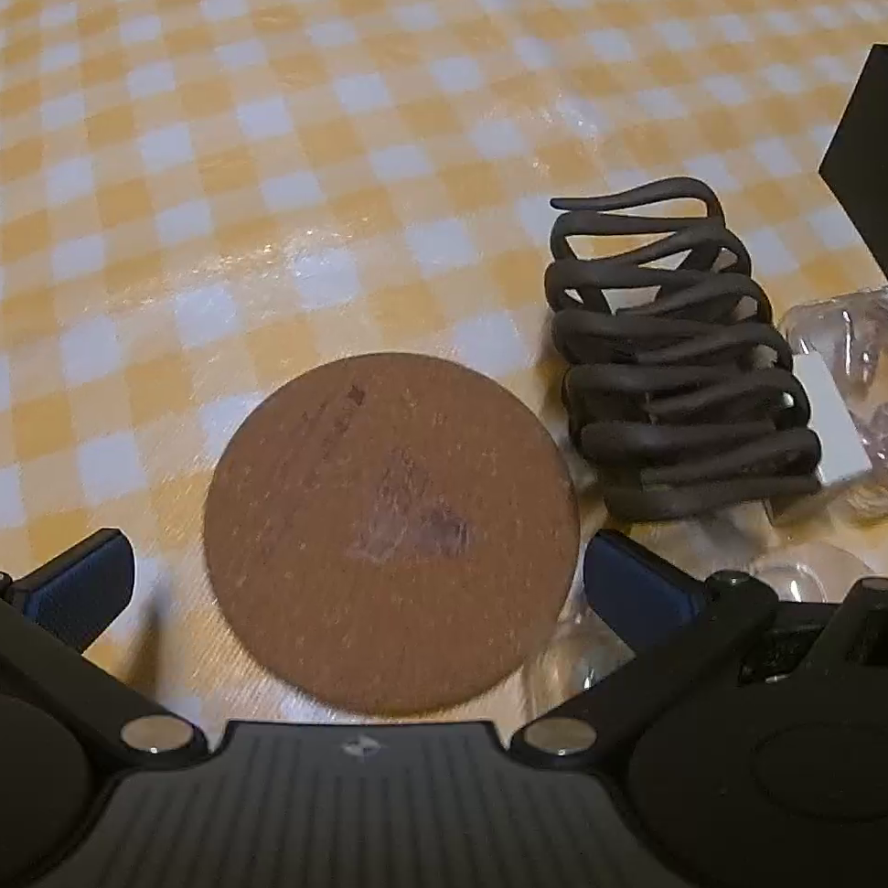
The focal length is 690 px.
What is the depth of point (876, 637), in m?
0.074
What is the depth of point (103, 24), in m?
0.273
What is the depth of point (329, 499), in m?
0.173
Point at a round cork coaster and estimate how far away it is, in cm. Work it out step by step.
Position in the image: (393, 519)
Edges: (208, 574), (572, 493)
Apparent span = √((572 − 208)² + (574 − 493)²) = 373 px
True span ≈ 9.5 cm
Distance from the camera = focal length × true span ÷ apparent span = 690 × 9.5 ÷ 373 = 17.6 cm
